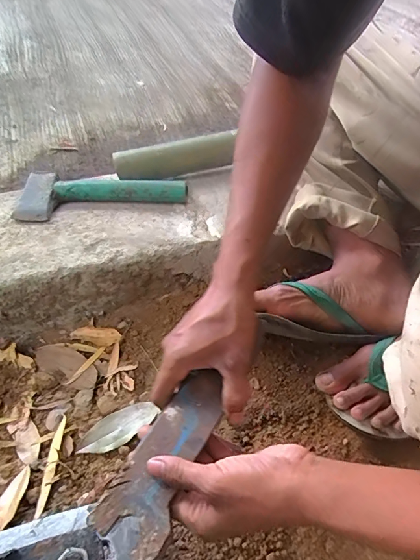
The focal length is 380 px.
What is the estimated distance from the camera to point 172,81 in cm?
122.4

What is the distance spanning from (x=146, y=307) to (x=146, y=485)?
313mm

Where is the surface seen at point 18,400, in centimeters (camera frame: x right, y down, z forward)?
(-25.8, 16.3, 50.6)

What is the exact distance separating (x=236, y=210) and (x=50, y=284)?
28.7 cm

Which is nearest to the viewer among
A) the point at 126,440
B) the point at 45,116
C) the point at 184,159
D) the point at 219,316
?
the point at 219,316

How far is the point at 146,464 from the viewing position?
12.77 inches

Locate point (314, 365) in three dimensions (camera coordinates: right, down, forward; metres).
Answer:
(0.145, 0.120, 0.526)

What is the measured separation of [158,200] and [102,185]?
9.2 cm

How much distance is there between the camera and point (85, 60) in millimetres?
1333

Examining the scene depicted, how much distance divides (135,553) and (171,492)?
5.0 cm

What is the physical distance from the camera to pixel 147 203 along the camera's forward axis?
2.049 feet

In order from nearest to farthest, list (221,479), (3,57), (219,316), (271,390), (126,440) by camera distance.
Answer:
(221,479)
(219,316)
(126,440)
(271,390)
(3,57)

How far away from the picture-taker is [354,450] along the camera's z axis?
0.430 m

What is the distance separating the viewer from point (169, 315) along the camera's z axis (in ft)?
1.935

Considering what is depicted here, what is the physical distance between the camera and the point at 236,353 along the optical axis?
0.346 m

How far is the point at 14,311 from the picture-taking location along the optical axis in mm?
532

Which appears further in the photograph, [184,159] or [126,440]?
[184,159]

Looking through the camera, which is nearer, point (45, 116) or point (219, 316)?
point (219, 316)

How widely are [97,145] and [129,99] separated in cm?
26.0

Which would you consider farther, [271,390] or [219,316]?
[271,390]

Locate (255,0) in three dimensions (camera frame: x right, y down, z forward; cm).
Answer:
(3.7, -22.9, 33.3)

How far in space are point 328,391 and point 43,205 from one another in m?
0.501

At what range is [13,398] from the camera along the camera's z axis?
0.511 metres
